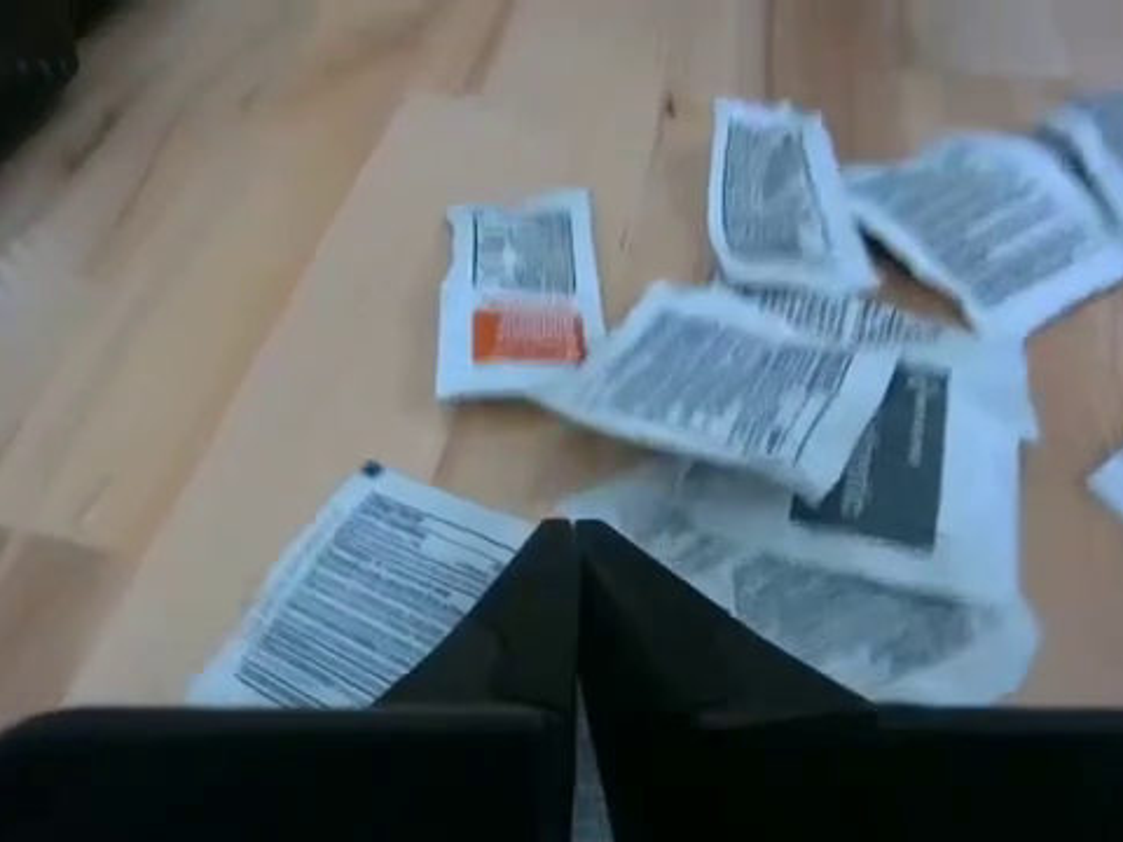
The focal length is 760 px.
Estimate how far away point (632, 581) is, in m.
0.084
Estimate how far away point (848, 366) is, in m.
0.129
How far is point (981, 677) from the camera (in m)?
0.104
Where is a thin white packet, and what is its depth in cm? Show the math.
Position in the image: (707, 384)
Opposite edges: (608, 342), (861, 432)
Span in the image = √((861 - 608)² + (432 - 342)²) = 269 px
Real span ≈ 4.5 cm
Depth = focal length × real span / span in the image = 760 × 4.5 / 269 = 12.7 cm
